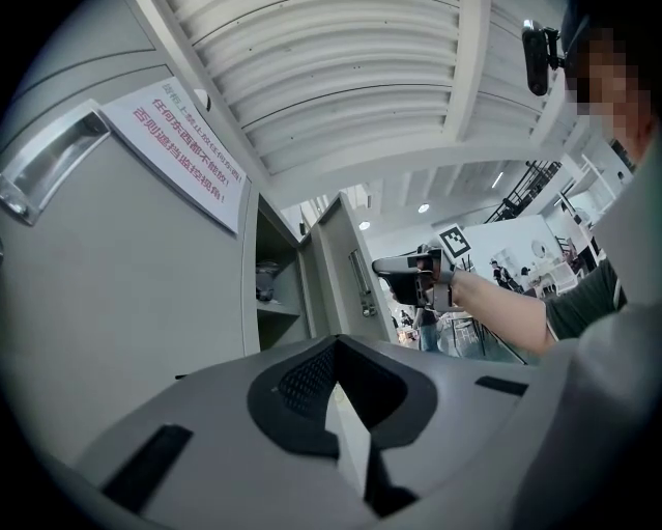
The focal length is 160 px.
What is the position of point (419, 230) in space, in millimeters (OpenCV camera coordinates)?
(3849, -1490, 6239)

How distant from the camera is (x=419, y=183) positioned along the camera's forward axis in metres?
4.42

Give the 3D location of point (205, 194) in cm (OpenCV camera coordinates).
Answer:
(-15.4, -8.6, 15.3)

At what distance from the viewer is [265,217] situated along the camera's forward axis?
37.2 cm

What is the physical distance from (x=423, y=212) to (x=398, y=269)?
22.553ft

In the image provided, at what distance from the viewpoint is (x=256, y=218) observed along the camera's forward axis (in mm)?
275

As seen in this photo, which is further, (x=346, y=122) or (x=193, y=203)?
(x=346, y=122)

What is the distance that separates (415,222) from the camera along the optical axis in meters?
6.09

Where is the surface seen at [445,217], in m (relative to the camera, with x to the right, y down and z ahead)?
(4.815, -1.986, 5.541)

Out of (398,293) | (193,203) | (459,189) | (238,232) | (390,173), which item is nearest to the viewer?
(193,203)

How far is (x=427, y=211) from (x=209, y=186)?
7.19m

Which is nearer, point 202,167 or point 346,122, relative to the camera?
point 202,167

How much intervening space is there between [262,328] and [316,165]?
1.31 metres

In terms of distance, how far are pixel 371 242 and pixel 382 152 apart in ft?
18.61

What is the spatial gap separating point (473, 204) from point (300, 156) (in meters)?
7.62

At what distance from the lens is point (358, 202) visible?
504.6 centimetres

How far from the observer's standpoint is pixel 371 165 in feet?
3.84

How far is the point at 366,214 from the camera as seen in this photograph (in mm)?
5514

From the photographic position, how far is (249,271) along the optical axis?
8.56 inches

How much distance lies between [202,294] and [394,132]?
69.07 inches

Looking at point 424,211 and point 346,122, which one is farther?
point 424,211

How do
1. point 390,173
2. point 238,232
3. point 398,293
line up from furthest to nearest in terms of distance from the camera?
1. point 390,173
2. point 398,293
3. point 238,232

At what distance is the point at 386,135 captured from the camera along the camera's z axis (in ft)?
3.75
